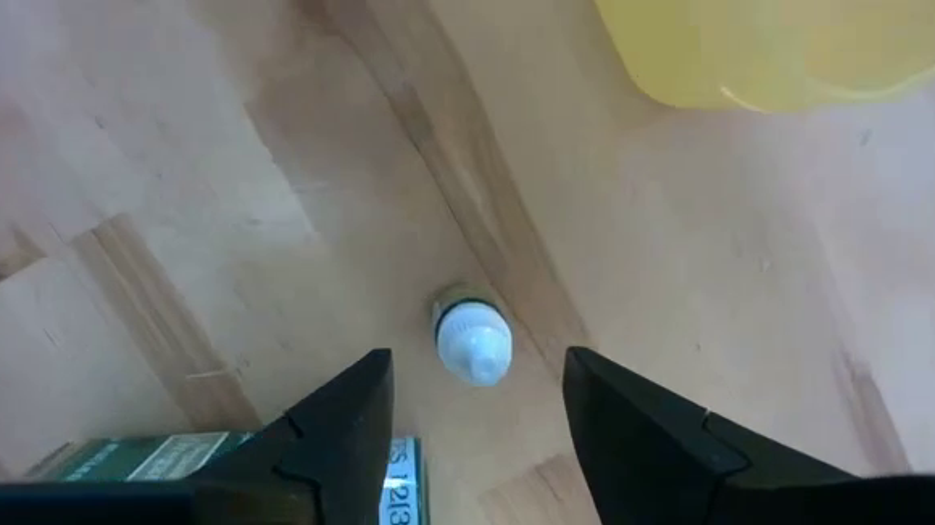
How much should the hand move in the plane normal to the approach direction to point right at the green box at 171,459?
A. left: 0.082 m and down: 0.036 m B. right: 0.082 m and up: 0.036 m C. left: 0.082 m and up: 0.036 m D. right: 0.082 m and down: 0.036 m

A

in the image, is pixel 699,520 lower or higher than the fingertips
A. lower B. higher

A

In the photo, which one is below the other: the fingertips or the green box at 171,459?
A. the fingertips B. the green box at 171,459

B

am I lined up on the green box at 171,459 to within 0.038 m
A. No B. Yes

A

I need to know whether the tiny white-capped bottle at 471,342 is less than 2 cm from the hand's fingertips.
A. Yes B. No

A

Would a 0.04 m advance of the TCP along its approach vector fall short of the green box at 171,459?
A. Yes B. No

B

